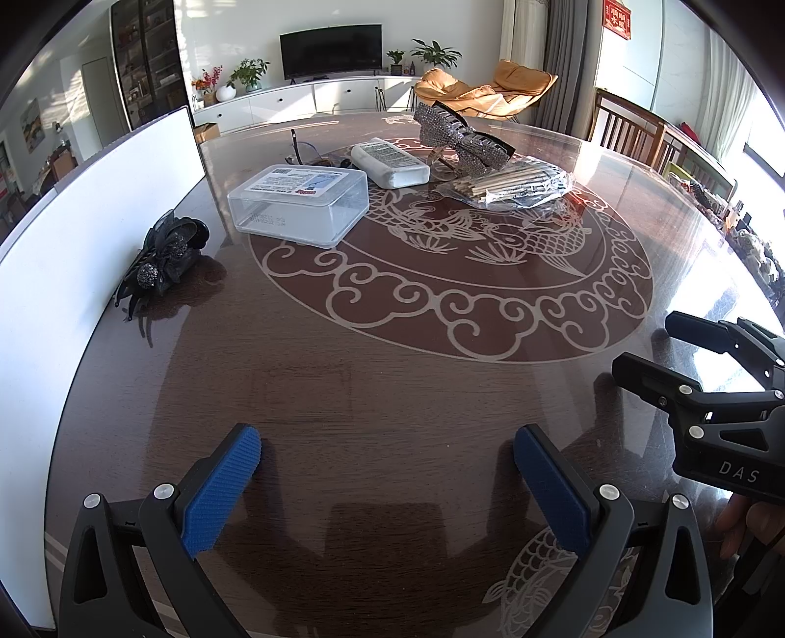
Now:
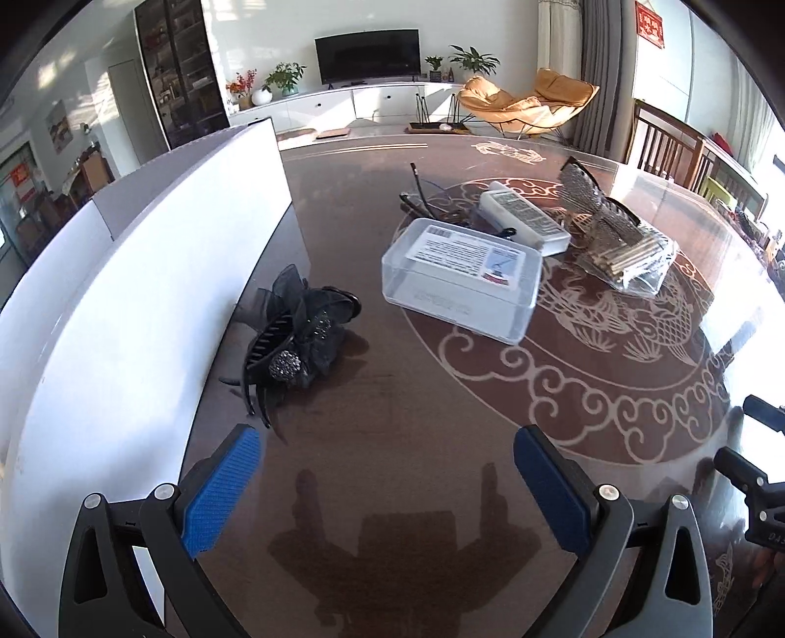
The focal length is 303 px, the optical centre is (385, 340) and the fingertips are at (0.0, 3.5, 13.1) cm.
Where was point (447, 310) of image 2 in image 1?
[272, 226]
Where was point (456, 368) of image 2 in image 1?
[272, 269]
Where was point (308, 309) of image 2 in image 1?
[166, 232]
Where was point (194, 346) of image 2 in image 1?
[98, 278]
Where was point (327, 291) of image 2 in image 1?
[182, 220]
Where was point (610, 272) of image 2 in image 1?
[470, 194]
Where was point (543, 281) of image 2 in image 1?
[388, 204]
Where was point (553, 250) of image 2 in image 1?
[408, 180]
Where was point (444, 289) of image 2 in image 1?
[267, 207]
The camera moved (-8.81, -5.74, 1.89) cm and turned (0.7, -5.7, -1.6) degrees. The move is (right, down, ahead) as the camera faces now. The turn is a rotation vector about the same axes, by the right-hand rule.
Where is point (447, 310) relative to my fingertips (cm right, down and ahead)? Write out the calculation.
In image 1: (272, 226)
Lens distortion: too large to triangulate
Estimated depth ≈ 16.7 cm
Right of the camera = (x - centre x) · depth / focal length = (447 - 385) · 16.7 / 303 = 3.4 cm
Down from the camera = (y - centre y) · depth / focal length = (310 - 340) · 16.7 / 303 = -1.7 cm
From the fingertips = (right, down, depth) - fingertips = (3.4, -1.7, 16.7) - (0.0, 3.5, 13.1) = (3.4, -5.2, 3.6) cm
Between the fingers? no
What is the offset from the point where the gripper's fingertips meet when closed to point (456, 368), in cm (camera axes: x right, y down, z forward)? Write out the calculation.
In image 1: (272, 269)
Lens distortion: small
Without the rotation = (272, 269) rotated by (-0.7, 5.7, 1.6) degrees = (307, 272)
Disparity in x = 307 - 456 = -149 px
Pixels from centre = 307 - 385 = -78 px
Depth = (focal length · move right - pixels from centre · move ahead) / disparity = (303 · (-8.81) - (-78) · 1.89) / (-149) = (-2669.43 - (-147.42)) / (-149) = -2522.01 / (-149) = 16.9 cm
Right of the camera = (x - centre x) · depth / focal length = (456 - 385) · 16.9 / 303 = 4.0 cm
Down from the camera = (y - centre y) · depth / focal length = (368 - 340) · 16.9 / 303 = 1.6 cm
From the fingertips = (right, down, depth) - fingertips = (4.0, 1.6, 16.9) - (0.0, 3.5, 13.1) = (4.0, -1.9, 3.8) cm
Between the fingers? no
